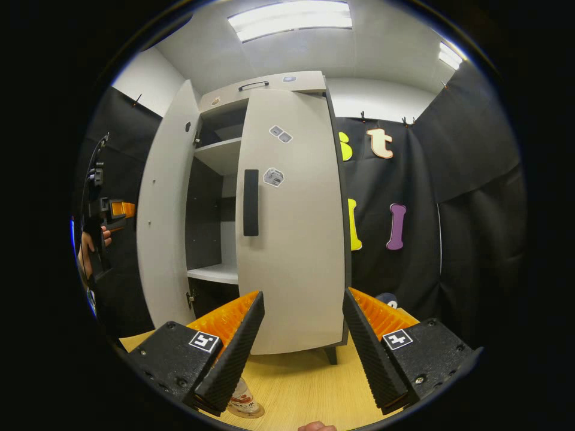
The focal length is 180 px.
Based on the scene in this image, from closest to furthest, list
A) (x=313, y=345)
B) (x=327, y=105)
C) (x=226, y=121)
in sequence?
(x=313, y=345) → (x=327, y=105) → (x=226, y=121)

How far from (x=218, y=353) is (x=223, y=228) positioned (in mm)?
792

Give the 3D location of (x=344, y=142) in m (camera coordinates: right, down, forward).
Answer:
(0.321, -0.496, 0.940)

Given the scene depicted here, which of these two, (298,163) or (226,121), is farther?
(226,121)

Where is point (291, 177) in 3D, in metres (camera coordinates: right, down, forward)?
(0.007, -0.085, 0.352)

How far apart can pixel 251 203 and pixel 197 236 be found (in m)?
0.415

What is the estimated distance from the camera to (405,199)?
86.0cm

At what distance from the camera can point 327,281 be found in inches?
13.03

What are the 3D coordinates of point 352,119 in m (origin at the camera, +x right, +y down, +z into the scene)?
(0.405, -0.726, 0.953)

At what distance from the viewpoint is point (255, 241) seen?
320 millimetres

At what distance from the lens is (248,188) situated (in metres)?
0.325

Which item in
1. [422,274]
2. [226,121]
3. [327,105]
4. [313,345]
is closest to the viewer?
[313,345]

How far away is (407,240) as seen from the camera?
0.828 meters

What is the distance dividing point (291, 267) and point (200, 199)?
19.71 inches

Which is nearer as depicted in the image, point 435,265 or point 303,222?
point 303,222

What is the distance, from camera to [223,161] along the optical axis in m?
0.627

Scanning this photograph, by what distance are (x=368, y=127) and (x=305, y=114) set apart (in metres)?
0.794

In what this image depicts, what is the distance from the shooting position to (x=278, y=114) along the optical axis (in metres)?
0.378

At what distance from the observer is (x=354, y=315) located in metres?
0.102

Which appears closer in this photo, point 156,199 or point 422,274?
point 156,199

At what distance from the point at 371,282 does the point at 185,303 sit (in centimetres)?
89.4

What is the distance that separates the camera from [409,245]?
0.821m

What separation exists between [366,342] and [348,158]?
3.343 feet
